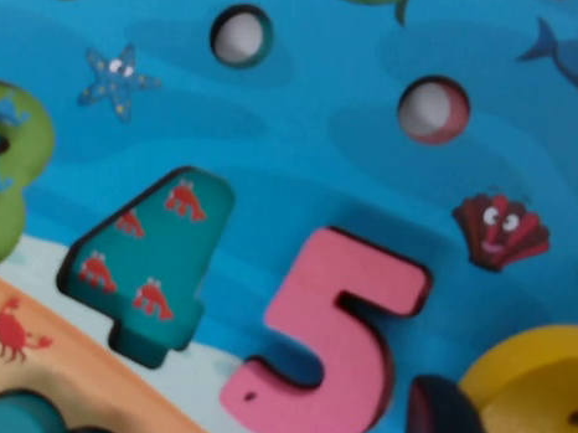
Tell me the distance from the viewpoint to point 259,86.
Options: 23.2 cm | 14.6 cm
14.6 cm

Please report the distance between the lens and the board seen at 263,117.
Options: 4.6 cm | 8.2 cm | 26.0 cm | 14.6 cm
14.6 cm

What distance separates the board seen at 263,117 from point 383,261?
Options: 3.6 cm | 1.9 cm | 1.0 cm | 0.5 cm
3.6 cm

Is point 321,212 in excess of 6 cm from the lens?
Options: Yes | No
Yes

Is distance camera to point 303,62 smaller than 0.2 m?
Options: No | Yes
Yes

